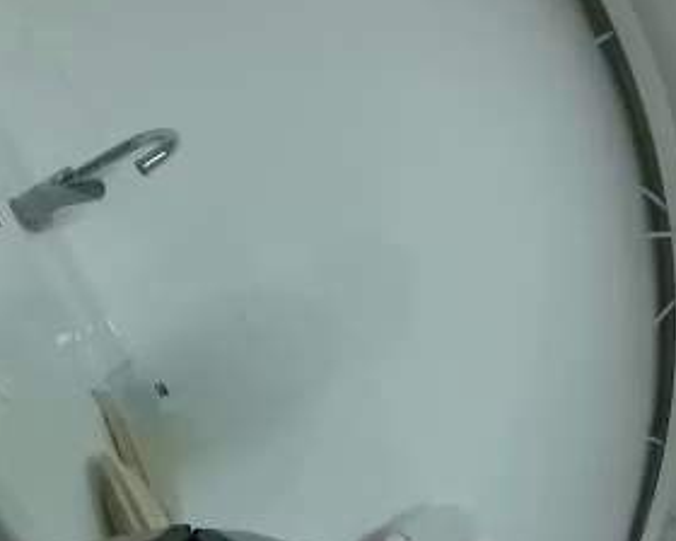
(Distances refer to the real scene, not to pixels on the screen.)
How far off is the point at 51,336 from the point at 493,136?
1014 millimetres

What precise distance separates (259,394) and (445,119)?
706 millimetres

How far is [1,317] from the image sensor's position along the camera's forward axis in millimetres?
335

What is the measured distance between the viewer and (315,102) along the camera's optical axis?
700 millimetres

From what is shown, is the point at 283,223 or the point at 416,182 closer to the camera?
the point at 283,223

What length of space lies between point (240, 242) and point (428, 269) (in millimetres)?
401

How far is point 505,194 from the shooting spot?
3.070 feet

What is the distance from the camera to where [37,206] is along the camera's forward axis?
380 millimetres

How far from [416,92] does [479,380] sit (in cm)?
64.7

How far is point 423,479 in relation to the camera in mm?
825

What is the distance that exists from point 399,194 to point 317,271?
239 mm

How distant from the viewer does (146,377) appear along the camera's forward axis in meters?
0.484

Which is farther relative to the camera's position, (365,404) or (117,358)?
(365,404)

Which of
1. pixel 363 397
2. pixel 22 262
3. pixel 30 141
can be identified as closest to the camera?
pixel 22 262

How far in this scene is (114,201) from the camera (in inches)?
20.61

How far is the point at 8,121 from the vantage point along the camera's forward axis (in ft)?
1.427

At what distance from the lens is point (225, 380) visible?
605 mm

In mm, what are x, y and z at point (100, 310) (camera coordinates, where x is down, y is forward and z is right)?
(52, 502, -376)

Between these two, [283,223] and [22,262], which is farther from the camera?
[283,223]

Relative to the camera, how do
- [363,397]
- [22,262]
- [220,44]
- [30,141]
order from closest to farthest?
[22,262] < [30,141] < [220,44] < [363,397]

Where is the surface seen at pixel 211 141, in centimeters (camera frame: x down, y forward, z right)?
(-22.8, 60.4, -20.0)

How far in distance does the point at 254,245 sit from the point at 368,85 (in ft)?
1.331

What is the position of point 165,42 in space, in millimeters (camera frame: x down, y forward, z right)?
(-419, 571, -262)
